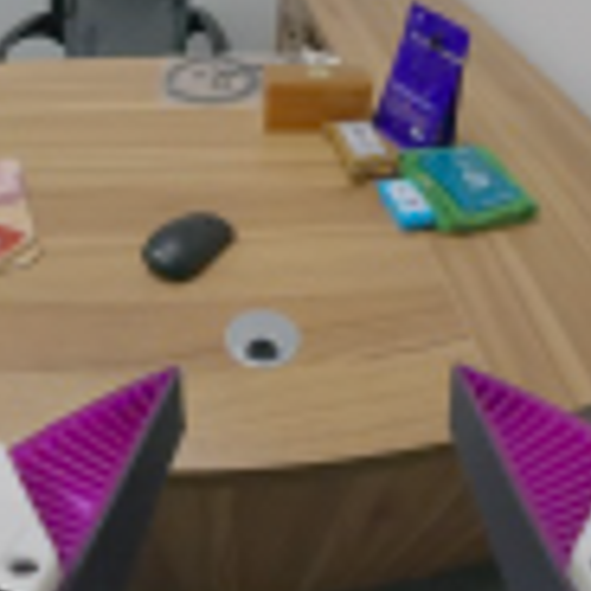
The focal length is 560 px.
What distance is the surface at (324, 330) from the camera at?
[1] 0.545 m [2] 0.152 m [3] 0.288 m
1
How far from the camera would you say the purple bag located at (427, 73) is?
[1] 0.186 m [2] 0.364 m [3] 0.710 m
3
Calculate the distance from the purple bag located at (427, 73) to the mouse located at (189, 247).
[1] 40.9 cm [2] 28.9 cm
1
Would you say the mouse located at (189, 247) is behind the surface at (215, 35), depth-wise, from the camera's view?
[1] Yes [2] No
2
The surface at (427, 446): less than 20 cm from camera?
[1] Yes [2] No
2
